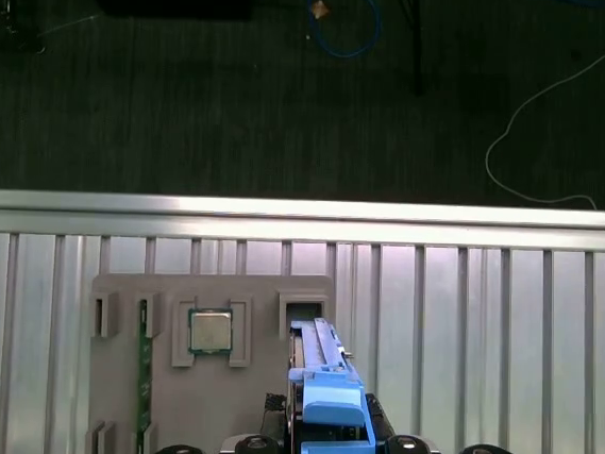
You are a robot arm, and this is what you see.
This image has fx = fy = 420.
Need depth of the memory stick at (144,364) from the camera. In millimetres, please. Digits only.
334
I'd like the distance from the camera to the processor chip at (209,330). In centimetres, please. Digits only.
34.4
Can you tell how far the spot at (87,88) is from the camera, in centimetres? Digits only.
118.4
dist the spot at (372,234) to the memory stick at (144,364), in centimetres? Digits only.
22.1
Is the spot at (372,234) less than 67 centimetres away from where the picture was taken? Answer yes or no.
Yes
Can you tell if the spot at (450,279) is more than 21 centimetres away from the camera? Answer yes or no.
Yes
